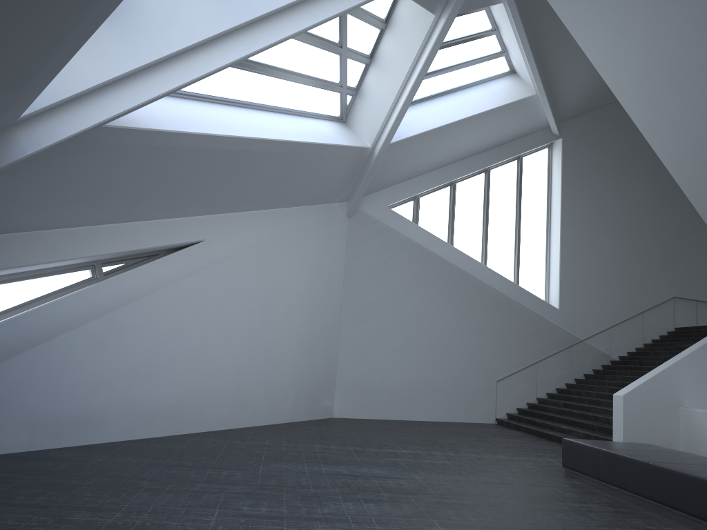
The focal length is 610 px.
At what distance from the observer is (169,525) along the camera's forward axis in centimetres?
533

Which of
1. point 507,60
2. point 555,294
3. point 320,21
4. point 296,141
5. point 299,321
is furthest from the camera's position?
point 555,294

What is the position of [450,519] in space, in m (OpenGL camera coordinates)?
(0.99, -2.60, -6.25)

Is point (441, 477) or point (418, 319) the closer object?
point (441, 477)

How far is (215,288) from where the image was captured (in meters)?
12.0

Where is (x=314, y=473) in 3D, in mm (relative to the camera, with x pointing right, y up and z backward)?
(-525, -2810, -8237)

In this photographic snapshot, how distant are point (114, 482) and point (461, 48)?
13738mm

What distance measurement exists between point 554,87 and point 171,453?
15.3 metres

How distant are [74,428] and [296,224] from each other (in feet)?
23.9

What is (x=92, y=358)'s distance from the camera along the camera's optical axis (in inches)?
367

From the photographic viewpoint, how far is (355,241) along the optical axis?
17440 millimetres

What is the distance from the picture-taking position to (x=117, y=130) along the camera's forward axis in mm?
8548

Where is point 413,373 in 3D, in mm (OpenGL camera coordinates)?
(1721, -3133, -17641)

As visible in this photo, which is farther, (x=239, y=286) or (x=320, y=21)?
(x=239, y=286)

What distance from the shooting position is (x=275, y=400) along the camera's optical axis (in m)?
14.0

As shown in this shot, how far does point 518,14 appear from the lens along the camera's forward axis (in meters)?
14.0

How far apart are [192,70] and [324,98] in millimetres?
6411

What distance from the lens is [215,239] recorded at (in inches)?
480

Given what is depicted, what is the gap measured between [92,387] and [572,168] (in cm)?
1704

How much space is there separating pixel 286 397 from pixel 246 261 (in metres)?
3.60

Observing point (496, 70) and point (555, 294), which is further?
point (555, 294)

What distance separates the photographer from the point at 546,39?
16.1m

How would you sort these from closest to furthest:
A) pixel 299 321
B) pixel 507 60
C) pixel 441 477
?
pixel 441 477 < pixel 299 321 < pixel 507 60
